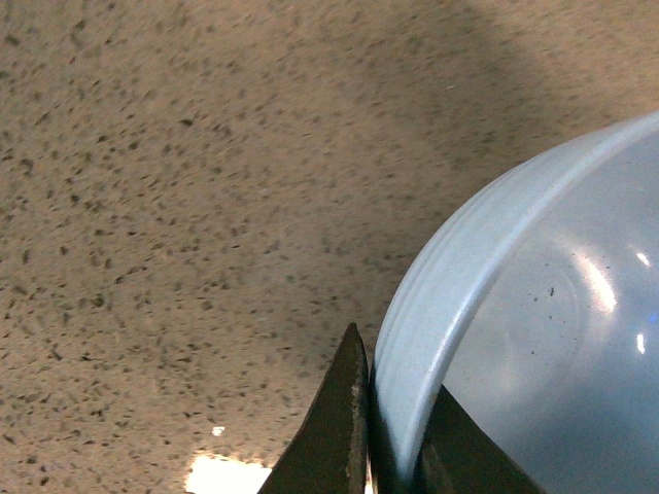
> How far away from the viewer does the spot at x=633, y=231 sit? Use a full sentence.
The depth of the spot at x=633, y=231 is 122 millimetres.
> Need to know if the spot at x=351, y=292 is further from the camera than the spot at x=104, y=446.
Yes.
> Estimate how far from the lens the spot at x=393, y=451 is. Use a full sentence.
Along the camera's viewing axis, the spot at x=393, y=451 is 67 millimetres out.
